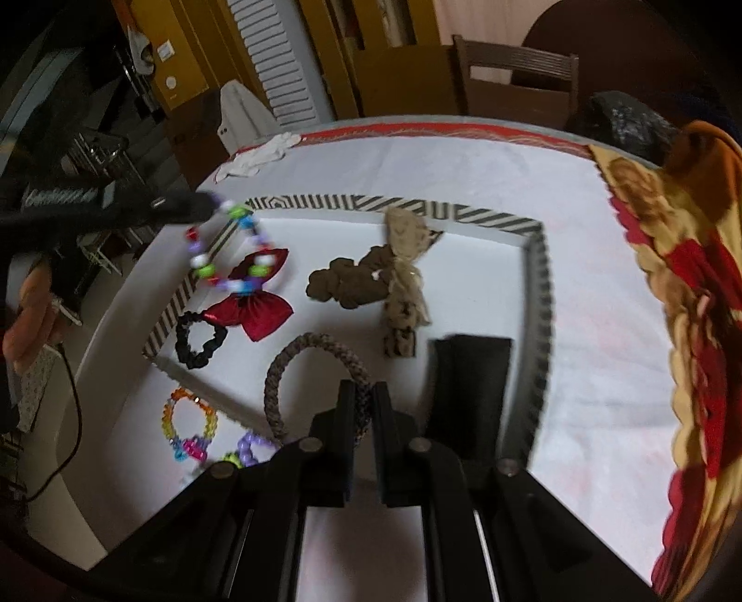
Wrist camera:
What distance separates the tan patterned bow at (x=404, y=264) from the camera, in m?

0.207 m.

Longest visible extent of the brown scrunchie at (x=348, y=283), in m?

Maybe 0.074 m.

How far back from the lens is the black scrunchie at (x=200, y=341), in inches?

10.0 in or so.

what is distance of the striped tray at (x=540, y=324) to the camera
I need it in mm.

Around 168 mm.

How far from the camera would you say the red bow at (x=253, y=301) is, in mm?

Estimated at 244 mm.

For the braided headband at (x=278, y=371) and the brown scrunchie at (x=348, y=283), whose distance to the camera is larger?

The brown scrunchie, I'd say.

